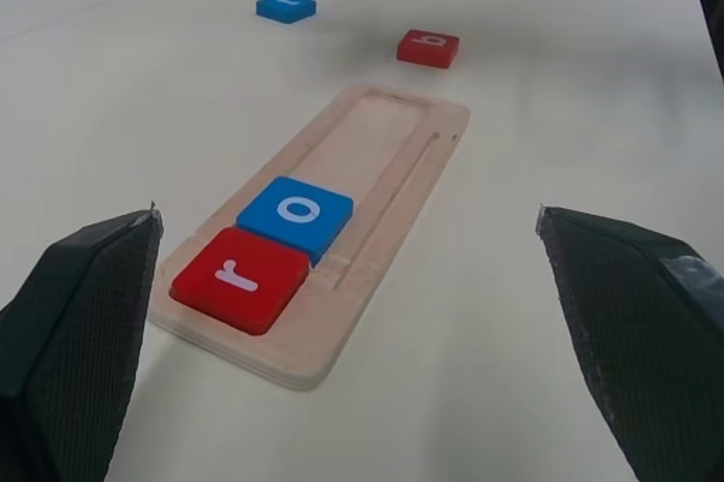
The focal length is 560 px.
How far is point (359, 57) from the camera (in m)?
0.329
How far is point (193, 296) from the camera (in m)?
0.155
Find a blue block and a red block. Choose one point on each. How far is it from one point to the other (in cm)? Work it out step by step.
Blue block: at (286, 6), depth ≈ 38.4 cm
Red block: at (427, 48), depth ≈ 32.6 cm
Offset across the image ≈ 9.5 cm
Depth offset = 38.4 - 32.6 = 5.8 cm
Total distance = sqrt(offset across the image^2 + depth offset^2) = sqrt(9.5^2 + 5.8^2) = 11.1 cm
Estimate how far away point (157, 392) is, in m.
0.139
